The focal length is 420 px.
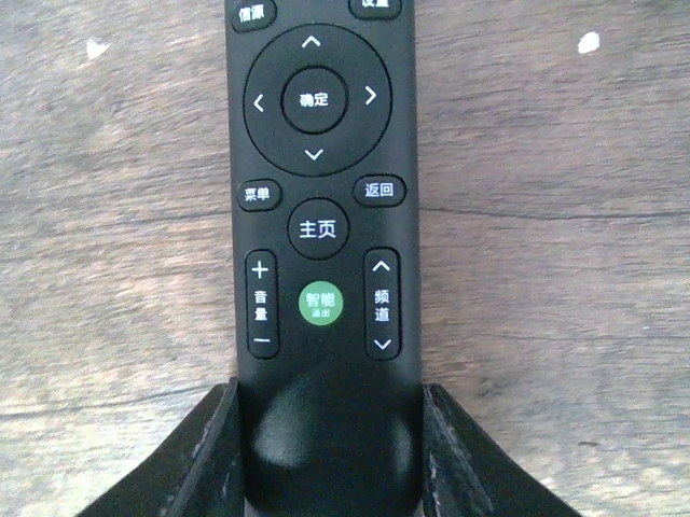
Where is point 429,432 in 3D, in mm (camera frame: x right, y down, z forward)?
(14, 29, 69)

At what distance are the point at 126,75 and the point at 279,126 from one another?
0.049 meters

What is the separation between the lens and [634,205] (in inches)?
3.68

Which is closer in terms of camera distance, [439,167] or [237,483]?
[237,483]

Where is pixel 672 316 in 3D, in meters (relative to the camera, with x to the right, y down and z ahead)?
(0.074, 0.013, 0.094)

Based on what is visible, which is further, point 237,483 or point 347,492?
point 347,492

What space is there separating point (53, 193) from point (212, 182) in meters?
0.041

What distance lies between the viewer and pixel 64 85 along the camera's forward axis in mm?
102

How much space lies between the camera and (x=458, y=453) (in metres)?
0.063

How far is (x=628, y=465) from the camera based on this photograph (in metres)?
0.095

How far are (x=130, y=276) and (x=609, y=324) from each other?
0.113 m

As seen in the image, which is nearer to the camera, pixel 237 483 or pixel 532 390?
pixel 237 483

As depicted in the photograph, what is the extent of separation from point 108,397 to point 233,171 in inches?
2.60

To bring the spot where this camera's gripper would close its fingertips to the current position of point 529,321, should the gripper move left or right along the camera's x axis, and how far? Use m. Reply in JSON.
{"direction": "right", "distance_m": 0.041}

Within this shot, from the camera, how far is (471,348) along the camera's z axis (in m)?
0.097

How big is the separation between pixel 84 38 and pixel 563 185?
119 mm

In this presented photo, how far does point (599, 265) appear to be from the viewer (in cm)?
9.4

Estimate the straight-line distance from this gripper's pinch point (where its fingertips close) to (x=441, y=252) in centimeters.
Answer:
4.2

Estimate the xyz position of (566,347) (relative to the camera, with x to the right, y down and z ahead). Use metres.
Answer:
(0.051, 0.020, 0.095)

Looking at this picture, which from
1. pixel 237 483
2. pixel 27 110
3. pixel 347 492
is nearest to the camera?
pixel 237 483

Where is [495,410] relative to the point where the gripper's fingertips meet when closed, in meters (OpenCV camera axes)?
(0.034, 0.001, 0.002)

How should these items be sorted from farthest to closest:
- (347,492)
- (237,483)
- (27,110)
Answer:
1. (27,110)
2. (347,492)
3. (237,483)

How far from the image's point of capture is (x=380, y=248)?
81 mm

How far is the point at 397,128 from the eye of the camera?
0.081m

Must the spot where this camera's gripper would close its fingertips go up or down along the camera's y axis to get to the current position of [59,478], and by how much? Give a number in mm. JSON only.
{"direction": "down", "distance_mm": 21}

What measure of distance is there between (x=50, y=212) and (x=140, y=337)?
0.126 ft

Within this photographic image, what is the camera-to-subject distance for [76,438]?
104mm
